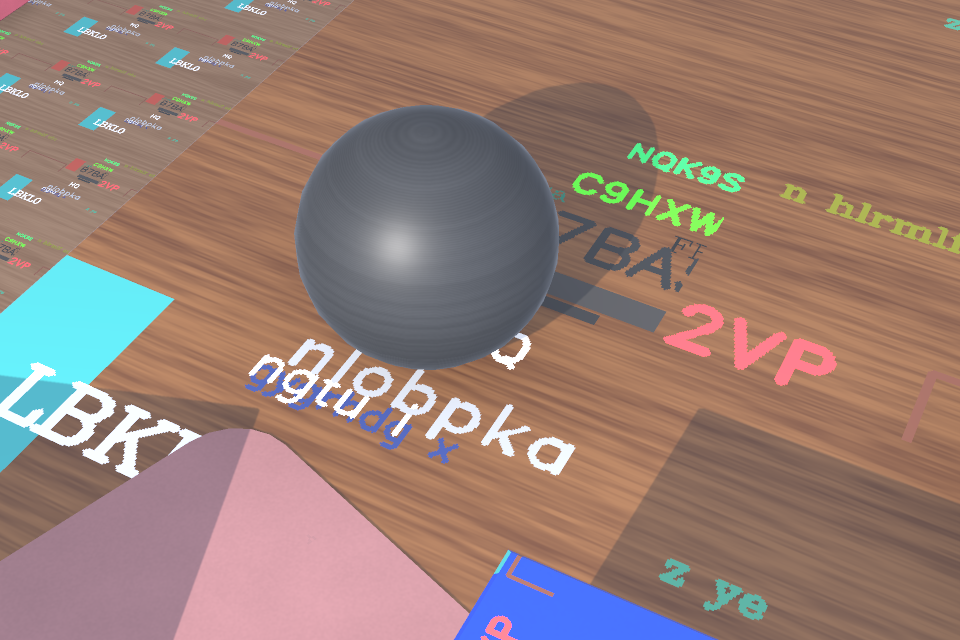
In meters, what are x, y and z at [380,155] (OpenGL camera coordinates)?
(-0.020, 0.033, -0.266)

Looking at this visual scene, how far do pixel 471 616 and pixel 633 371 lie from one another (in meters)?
0.12

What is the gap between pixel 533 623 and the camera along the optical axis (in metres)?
0.19

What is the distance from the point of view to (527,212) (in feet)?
0.88

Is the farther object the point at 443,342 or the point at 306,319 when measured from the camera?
the point at 306,319

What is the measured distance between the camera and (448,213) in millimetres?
260

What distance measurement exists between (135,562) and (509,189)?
104 mm

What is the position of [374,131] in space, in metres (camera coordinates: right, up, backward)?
(-0.021, 0.038, -0.272)

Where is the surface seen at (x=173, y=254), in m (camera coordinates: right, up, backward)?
(-0.075, 0.016, -0.326)

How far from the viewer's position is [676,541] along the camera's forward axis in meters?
0.27

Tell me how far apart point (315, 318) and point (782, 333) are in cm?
10.8

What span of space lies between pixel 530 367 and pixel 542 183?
45mm

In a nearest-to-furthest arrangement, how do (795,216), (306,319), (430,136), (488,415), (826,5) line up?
(430,136) < (488,415) < (306,319) < (795,216) < (826,5)

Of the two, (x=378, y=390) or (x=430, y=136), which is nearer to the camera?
(x=430, y=136)

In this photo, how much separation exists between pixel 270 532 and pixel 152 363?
0.185 feet

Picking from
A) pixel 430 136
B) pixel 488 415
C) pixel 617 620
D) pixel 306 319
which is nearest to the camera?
pixel 617 620

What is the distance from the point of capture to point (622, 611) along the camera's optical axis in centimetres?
19.1

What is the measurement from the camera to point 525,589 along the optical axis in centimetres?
19.3

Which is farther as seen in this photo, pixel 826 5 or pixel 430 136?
pixel 826 5

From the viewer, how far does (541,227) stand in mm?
273

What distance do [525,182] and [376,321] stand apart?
41mm

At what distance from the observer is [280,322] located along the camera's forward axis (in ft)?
1.01

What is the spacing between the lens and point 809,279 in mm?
322
